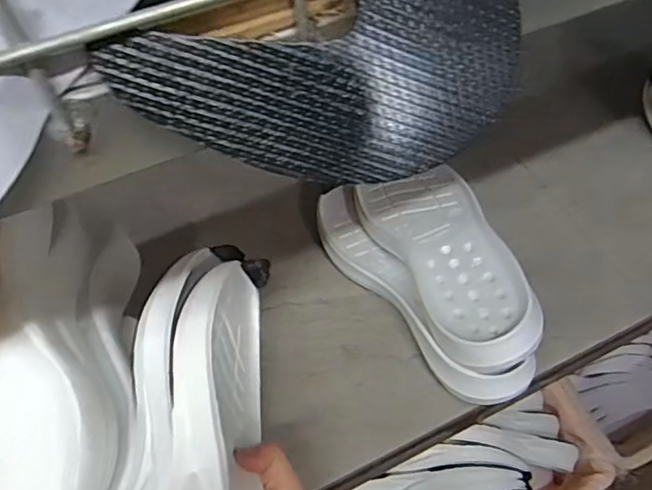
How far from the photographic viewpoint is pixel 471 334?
0.45 meters

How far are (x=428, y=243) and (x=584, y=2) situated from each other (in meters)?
0.35

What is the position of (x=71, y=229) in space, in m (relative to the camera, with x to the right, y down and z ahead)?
(-0.185, -0.010, 0.415)

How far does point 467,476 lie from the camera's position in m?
0.81

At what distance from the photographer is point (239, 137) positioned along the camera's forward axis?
14.9 centimetres

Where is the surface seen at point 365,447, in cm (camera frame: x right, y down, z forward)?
(3.5, 17.6, 46.6)

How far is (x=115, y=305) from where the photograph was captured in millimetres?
411

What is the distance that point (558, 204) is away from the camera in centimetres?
63.3

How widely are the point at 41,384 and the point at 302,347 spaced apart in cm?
25.0

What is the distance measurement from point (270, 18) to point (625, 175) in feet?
2.02

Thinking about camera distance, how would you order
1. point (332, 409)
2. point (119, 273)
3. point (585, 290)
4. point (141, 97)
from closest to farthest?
point (141, 97), point (119, 273), point (332, 409), point (585, 290)

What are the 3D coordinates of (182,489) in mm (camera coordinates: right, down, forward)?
(-80, 137, 300)

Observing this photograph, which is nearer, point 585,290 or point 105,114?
point 105,114

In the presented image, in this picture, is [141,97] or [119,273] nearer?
[141,97]

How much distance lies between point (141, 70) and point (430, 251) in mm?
420

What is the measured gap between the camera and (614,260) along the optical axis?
1.887 feet

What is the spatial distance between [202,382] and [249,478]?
0.281 ft

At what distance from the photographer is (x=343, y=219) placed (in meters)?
0.61

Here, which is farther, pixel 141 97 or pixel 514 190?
pixel 514 190

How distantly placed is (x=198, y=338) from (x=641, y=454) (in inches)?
32.56

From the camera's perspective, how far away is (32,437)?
12.38 inches

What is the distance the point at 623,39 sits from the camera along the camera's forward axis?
2.791ft

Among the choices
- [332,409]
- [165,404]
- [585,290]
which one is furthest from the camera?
[585,290]
